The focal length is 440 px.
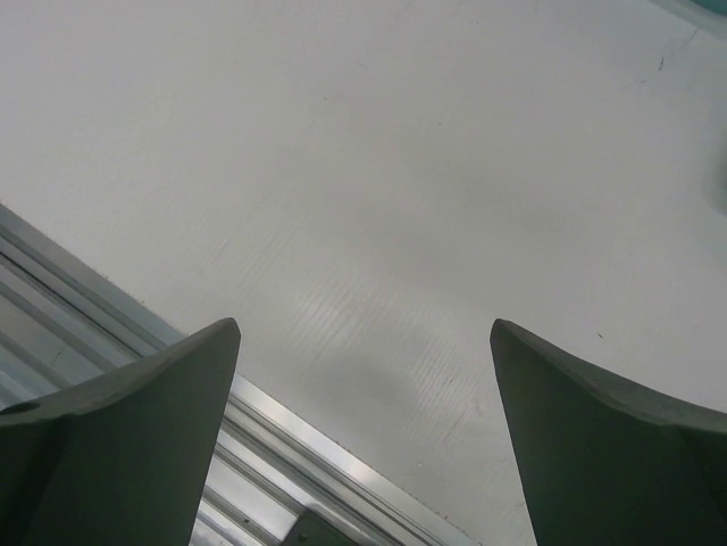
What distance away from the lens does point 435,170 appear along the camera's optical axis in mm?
365

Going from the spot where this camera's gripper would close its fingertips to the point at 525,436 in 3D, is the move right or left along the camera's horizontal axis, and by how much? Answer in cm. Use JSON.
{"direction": "right", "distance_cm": 4.4}

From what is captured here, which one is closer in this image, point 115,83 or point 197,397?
point 197,397

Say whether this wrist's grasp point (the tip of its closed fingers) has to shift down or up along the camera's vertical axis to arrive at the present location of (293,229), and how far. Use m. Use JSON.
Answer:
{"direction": "up", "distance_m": 0.057}

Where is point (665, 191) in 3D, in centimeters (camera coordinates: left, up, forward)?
(-24.9, 7.2, 36.4)

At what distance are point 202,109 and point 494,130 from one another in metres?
0.25

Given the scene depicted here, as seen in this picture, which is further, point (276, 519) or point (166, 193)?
point (166, 193)

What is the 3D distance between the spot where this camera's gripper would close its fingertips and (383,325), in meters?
0.20

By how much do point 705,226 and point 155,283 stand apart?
17.65 inches

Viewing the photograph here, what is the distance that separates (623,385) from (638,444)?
23 mm

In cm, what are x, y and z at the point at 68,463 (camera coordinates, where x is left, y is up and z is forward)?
(4.4, -2.7, 6.5)

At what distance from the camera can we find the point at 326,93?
1.229ft

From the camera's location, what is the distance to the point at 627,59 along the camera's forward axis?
38.1cm

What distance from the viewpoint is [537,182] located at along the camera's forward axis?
1.195ft

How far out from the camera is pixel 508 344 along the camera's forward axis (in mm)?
131

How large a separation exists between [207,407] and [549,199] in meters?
0.33

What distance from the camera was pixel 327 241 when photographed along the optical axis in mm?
355

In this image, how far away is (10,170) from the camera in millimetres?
363

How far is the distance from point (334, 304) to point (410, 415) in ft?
0.34

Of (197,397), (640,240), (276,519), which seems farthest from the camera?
(640,240)

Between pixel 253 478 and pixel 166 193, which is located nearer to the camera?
pixel 253 478

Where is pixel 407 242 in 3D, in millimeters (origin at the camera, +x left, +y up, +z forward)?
(-34, 29, 356)

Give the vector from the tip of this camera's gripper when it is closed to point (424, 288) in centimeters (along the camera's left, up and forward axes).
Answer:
(-4.8, 1.0, 20.1)

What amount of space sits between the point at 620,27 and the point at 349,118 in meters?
0.25

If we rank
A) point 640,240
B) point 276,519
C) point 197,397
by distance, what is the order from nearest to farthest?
1. point 197,397
2. point 276,519
3. point 640,240

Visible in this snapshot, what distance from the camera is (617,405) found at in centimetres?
7.7

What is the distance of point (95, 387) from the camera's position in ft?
0.28
